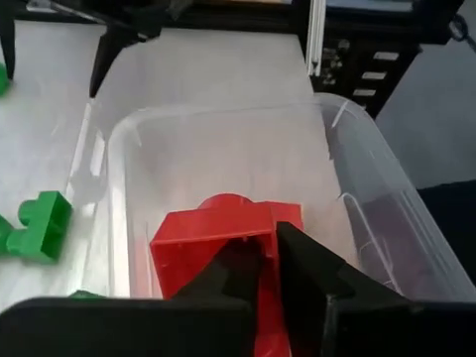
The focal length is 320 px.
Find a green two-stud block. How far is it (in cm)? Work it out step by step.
Position in the image: (34, 243)
Opposite edges: (30, 258), (50, 191)
Apparent size = √((50 − 30)² + (258 − 191)²) = 70 px
Physical size ≈ 6.6 cm
Depth = focal length × physical size / apparent size = 320 × 6.6 / 70 = 30.2 cm
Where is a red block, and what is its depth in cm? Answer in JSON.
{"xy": [248, 223], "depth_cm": 9.4}
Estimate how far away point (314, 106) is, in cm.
25.1
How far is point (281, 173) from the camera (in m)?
0.396
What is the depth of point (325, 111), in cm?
25.8
